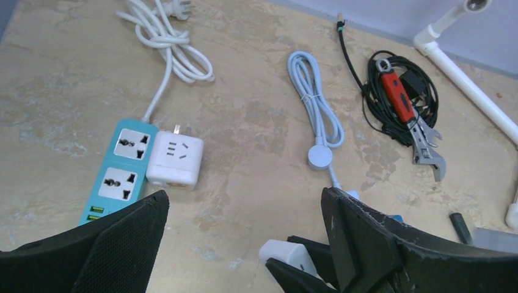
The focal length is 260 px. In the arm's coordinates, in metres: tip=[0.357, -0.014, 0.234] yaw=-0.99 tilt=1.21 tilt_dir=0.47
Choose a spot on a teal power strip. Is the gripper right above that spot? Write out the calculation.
Teal power strip: pixel (119, 174)
Where the gripper would land: (208, 221)
Offset right in the image: about -0.109 m
Offset up in the image: about 0.047 m
Image right, in the arm's axes = (cos(yaw), sin(yaw)) = (cos(-0.99), sin(-0.99)) = (0.549, -0.836)
Image up, in the arm's axes = (-sin(yaw), cos(yaw)) = (0.836, 0.549)
Move = offset right * image right + offset up * image up = -0.109 * (0.549, -0.836) + 0.047 * (0.836, 0.549) = (-0.021, 0.117) m
Goal = tip + move = (0.357, -0.014) + (-0.021, 0.117) = (0.336, 0.103) m
Distance to move = sqrt((-0.021)^2 + 0.117^2) = 0.119 m
Lined up (within 0.02 m)? 0.119 >= 0.02, so no
